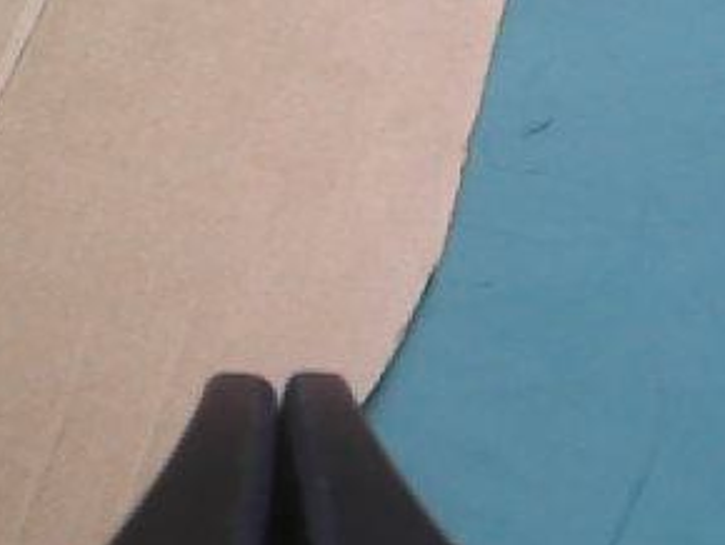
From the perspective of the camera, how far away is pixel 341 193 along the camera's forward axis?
237 millimetres

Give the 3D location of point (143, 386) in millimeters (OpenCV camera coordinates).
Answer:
(-39, 20, 221)

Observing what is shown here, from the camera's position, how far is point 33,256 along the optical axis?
22.7cm

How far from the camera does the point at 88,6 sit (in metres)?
0.245

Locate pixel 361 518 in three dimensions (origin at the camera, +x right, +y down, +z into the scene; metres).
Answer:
(0.000, 0.018, 0.093)

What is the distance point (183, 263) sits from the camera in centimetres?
22.9

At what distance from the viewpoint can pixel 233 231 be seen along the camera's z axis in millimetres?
229

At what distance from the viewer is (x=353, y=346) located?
0.733 ft

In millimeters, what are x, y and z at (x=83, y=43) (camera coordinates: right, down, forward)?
(-56, -46, 242)

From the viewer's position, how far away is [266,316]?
0.734 ft

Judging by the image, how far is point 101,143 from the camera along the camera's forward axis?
0.772 feet

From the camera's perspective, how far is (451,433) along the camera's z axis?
22.2cm
